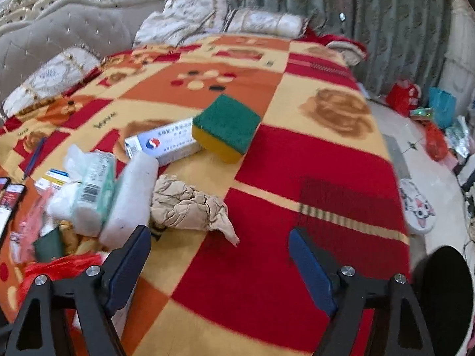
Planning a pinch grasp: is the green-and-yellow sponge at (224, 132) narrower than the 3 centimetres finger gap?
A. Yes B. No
B
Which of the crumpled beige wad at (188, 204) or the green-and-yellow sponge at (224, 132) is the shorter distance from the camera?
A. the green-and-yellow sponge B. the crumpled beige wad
B
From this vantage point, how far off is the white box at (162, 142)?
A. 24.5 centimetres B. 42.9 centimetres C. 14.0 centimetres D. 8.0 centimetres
A
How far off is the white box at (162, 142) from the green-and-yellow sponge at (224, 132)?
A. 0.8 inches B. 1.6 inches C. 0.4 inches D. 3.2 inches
D
